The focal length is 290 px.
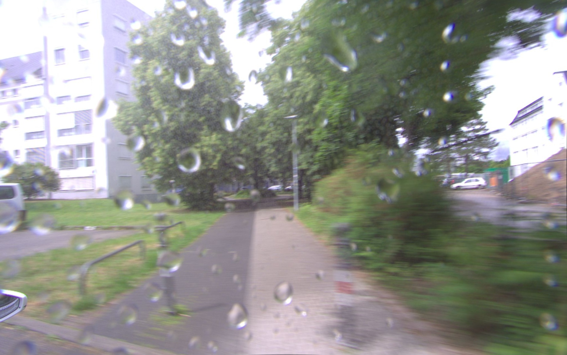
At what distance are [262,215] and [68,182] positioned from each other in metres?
25.6

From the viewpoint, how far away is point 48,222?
39.5ft

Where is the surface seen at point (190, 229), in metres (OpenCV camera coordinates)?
(-2.70, 1.30, 8.37)

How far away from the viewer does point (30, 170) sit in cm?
2366

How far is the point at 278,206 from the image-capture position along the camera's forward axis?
18666mm

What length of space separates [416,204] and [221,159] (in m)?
14.1

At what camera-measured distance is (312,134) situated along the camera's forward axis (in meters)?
14.9

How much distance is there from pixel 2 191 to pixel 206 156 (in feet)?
29.9

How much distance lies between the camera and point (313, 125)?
1456cm

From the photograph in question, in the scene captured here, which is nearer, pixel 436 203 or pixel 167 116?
pixel 436 203

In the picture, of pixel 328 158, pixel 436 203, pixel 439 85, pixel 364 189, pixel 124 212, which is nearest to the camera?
pixel 439 85

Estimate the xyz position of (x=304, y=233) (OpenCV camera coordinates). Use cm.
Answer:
(60, 138, 828)

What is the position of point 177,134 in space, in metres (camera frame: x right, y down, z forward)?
(-5.64, -2.49, 15.41)

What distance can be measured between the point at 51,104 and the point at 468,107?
37303mm

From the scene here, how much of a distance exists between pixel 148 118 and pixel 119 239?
11.6 m

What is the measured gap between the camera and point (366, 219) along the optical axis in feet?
15.5

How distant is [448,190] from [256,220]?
783 cm

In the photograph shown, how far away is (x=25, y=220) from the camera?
1283 centimetres

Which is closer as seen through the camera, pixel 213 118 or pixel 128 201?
pixel 213 118

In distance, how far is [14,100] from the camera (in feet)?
101

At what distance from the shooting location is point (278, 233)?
8.41 metres

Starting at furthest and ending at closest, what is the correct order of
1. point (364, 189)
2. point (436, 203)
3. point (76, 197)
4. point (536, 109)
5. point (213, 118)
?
point (536, 109) → point (76, 197) → point (213, 118) → point (364, 189) → point (436, 203)

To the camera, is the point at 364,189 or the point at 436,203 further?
the point at 364,189
